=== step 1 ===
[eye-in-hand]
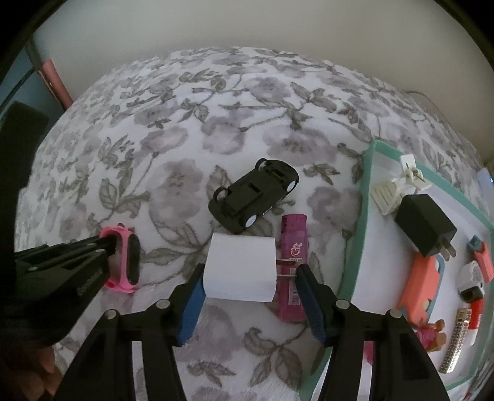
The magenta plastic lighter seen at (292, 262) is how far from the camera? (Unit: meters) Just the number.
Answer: 0.129
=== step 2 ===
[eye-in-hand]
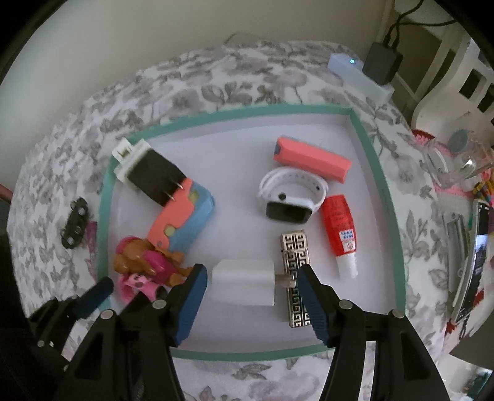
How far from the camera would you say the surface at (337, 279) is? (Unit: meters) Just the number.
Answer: 0.155
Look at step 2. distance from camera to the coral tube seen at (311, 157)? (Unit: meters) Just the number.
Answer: 0.151
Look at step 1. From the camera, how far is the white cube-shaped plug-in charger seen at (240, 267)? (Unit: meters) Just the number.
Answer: 0.108
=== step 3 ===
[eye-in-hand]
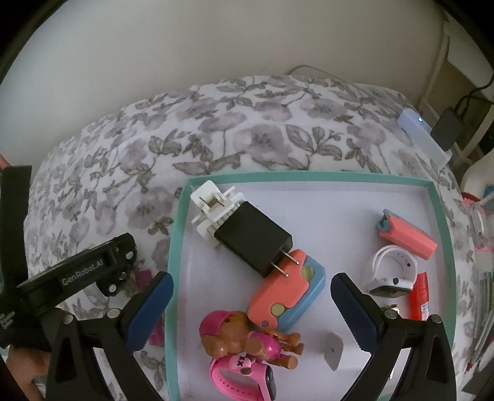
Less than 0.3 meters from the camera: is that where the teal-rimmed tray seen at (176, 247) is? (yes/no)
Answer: Yes
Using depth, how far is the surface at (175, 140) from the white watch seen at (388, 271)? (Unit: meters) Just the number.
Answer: 0.324
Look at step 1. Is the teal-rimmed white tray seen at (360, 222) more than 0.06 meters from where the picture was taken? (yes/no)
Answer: Yes
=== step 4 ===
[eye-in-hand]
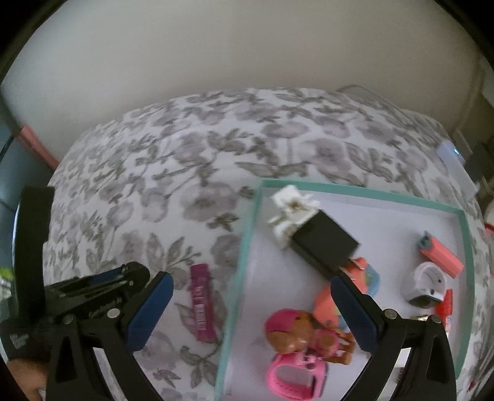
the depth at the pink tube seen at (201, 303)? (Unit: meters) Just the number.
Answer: 0.170
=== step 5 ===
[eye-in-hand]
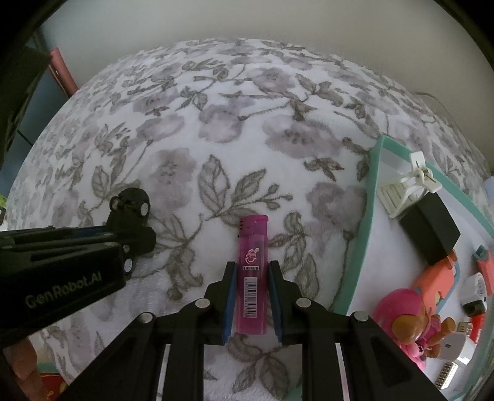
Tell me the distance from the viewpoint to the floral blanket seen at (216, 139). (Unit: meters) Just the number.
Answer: 0.170
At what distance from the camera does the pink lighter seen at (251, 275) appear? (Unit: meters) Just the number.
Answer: 0.119
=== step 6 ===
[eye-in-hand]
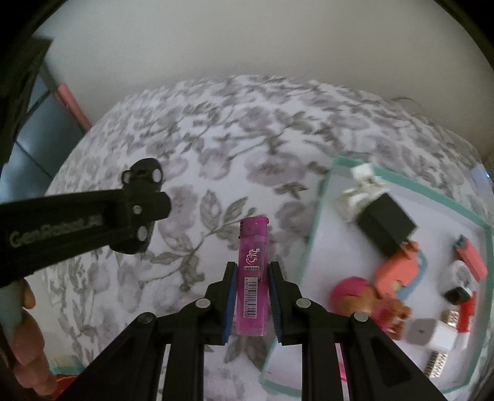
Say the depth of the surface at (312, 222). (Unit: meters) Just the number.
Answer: 0.191
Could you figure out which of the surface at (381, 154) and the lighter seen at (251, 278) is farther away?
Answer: surface at (381, 154)
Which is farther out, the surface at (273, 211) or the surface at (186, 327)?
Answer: surface at (273, 211)
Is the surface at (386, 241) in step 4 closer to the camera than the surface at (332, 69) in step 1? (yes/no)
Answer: Yes
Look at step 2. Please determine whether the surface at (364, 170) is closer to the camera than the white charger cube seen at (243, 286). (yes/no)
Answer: No
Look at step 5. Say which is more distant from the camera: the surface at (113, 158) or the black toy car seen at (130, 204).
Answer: surface at (113, 158)
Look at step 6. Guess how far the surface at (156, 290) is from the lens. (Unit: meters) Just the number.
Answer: 0.185
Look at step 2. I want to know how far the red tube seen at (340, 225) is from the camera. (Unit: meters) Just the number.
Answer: 0.148
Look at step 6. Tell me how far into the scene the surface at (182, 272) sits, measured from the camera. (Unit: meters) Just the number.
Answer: 0.190
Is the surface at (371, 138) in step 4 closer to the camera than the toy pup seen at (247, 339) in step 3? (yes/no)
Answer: No
